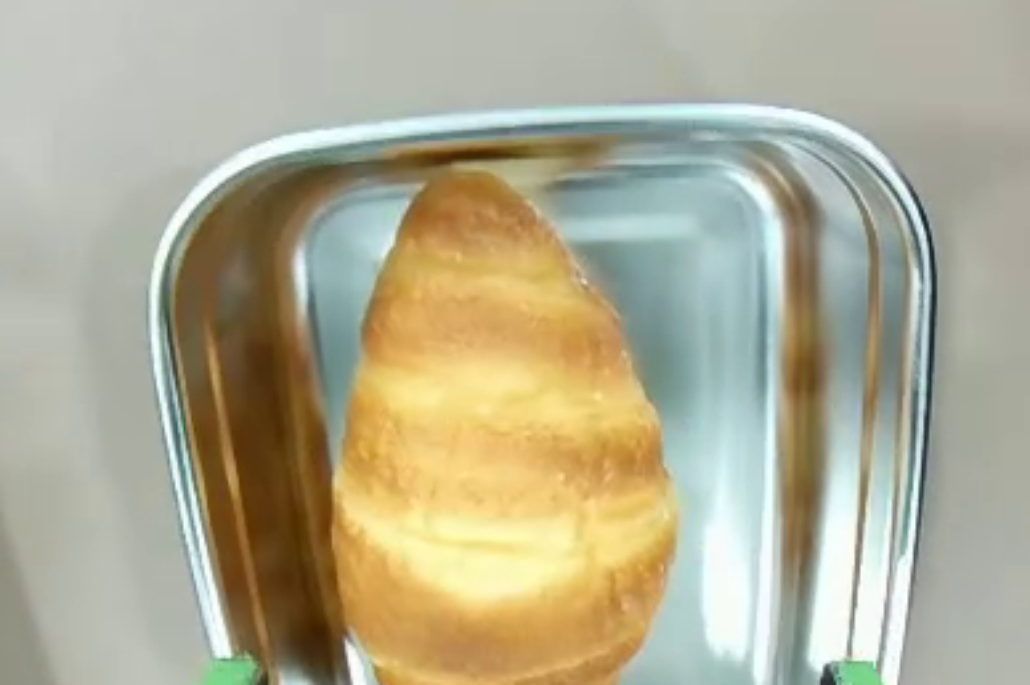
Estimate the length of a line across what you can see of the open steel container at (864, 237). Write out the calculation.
Real size ≈ 13.1 cm
Opposite edges: (192, 566), (921, 523)
Size in pixels = √((921 - 192)² + (566 - 523)²) = 730 px
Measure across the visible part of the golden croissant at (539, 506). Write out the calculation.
Real size ≈ 6.6 cm
Opposite edges: (335, 467), (676, 533)
Size in pixels = √((676 - 335)² + (533 - 467)²) = 347 px
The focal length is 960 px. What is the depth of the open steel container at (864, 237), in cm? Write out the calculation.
Distance from the camera = focal length · real size / size in pixels = 960 · 13.1 / 730 = 17.2 cm
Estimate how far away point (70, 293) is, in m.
0.199
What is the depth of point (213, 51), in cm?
18.4
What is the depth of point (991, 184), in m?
0.196
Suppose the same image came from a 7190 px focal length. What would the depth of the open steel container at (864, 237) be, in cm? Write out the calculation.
Distance from the camera = focal length · real size / size in pixels = 7190 · 13.1 / 730 = 129.0 cm
